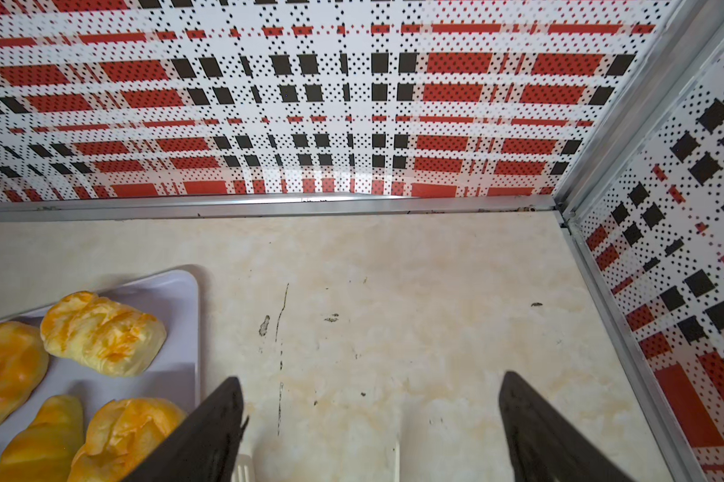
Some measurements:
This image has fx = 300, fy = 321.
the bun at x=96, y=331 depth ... 28cm
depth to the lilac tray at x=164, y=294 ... 35cm
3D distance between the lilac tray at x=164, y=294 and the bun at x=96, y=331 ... 8cm
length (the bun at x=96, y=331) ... 11cm
